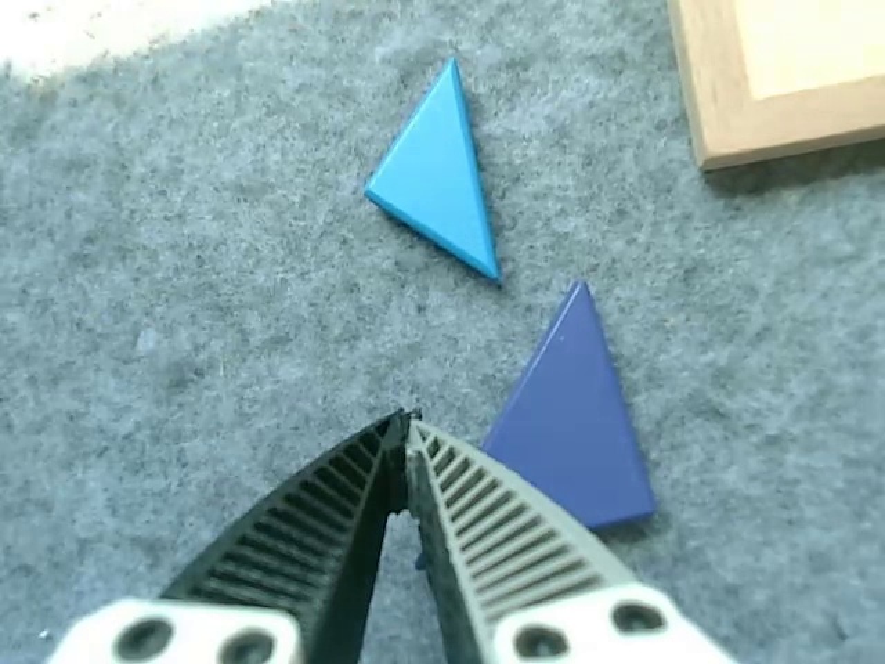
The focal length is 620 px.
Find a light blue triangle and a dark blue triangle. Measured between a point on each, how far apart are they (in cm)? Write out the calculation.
Light blue triangle: at (436, 173), depth ≈ 12.8 cm
Dark blue triangle: at (571, 415), depth ≈ 12.0 cm
Gap across the image ≈ 5.5 cm
Depth gap = 12.8 − 12.0 = 0.8 cm
Straight-line distance = √(gap across the image² + depth gap²) = √(5.5² + 0.8²) = 5.6 cm
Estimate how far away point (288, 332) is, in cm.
14.2
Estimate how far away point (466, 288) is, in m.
0.135
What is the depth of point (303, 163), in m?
0.144
